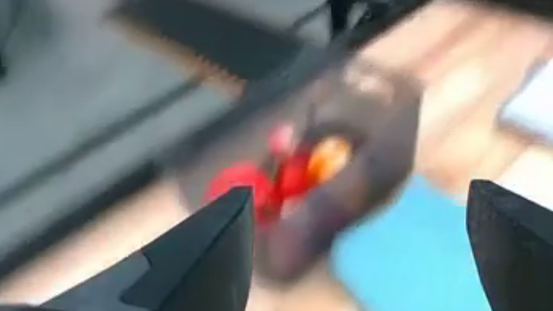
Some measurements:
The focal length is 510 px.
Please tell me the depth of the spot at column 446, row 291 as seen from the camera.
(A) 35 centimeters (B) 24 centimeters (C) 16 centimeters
(A) 35 centimeters
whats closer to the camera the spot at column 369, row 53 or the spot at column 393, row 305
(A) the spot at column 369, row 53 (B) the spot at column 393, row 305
(B) the spot at column 393, row 305
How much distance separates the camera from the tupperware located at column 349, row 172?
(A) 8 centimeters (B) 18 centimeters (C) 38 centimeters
(C) 38 centimeters
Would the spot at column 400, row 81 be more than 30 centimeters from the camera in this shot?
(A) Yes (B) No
(A) Yes
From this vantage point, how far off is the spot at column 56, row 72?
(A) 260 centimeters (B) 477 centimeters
(A) 260 centimeters
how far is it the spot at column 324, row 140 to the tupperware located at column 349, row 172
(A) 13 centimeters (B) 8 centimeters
(A) 13 centimeters
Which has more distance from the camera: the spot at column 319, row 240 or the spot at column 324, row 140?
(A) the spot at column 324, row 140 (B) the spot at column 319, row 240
(A) the spot at column 324, row 140
